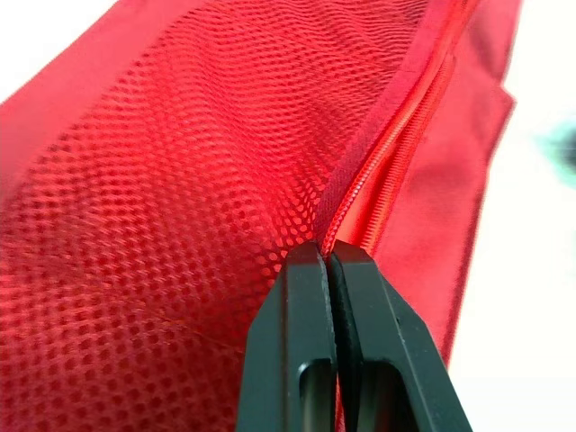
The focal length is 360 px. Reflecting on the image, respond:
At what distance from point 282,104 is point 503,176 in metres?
0.096

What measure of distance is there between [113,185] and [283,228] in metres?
0.055

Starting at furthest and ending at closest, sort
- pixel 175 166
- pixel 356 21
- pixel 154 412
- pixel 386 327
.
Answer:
pixel 356 21 > pixel 175 166 > pixel 154 412 > pixel 386 327

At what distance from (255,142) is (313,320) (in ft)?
0.261

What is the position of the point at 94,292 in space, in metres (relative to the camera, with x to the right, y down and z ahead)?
(-0.053, 0.020, 0.095)

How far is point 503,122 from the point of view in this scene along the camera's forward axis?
0.153m

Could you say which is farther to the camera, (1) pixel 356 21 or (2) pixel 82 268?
(1) pixel 356 21

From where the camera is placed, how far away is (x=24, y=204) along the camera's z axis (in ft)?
0.335

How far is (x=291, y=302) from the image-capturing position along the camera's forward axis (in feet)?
0.215

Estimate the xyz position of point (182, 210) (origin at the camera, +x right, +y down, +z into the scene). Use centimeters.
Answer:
(-3.3, -0.3, 10.9)

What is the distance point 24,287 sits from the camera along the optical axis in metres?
0.094

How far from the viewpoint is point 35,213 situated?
0.101 m

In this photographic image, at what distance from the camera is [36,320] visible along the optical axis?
0.297ft

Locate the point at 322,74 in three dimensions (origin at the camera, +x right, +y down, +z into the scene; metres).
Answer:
(0.013, -0.059, 0.143)

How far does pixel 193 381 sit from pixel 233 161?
2.62 inches

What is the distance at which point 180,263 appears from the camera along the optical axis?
0.333 ft

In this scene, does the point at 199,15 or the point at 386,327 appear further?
the point at 199,15

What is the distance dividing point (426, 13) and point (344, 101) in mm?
70

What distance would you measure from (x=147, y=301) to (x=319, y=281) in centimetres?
5.2

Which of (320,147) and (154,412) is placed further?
(320,147)

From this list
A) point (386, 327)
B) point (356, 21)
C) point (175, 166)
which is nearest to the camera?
point (386, 327)

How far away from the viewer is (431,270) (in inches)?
4.56

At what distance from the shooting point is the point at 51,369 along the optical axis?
8.6 centimetres
